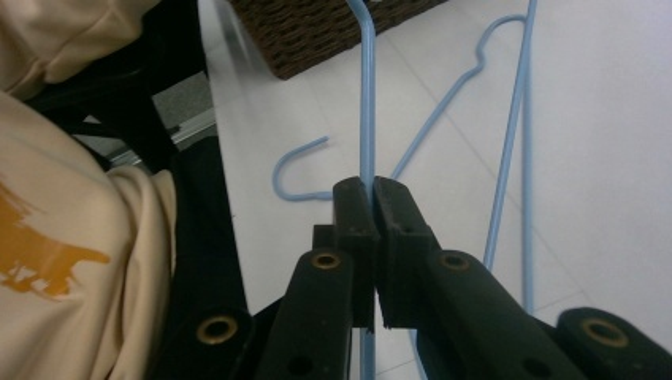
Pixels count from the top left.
I'd like to know which is nearer the camera: point x=419, y=53 or point x=538, y=127. Tell me briefly. Point x=538, y=127 is the nearer one.
What depth would a depth sensor at the camera report for point x=479, y=241? Tell me briefly. It's about 22.5 centimetres away.
Which sits further from the lens, point x=40, y=148 or point x=446, y=268? Tell me briefly. I'd go with point x=40, y=148.
Please determine how far apart point x=446, y=268 and point x=301, y=350 are. Tell me briefly. I get 3.4 centimetres.
Please give distance of point x=16, y=170 from point x=538, y=127. Tell me briefly. They're about 43.3 centimetres apart.
What is the direct line distance between point x=479, y=241 and point x=419, y=53? Tell me briefly. Roughly 19.2 centimetres.
Would point x=16, y=170 be farther from the viewpoint than point x=301, y=350? Answer yes or no. yes
